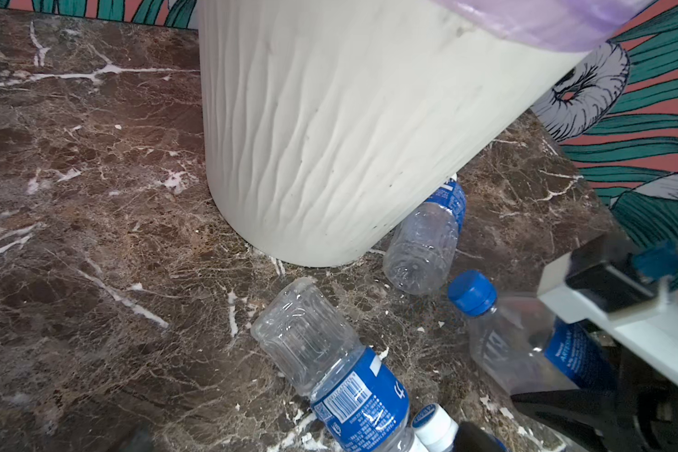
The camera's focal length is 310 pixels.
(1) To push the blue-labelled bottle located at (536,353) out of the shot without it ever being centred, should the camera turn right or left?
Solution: Left
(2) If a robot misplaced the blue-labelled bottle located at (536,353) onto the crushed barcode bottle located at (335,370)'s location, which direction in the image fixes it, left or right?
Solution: Right
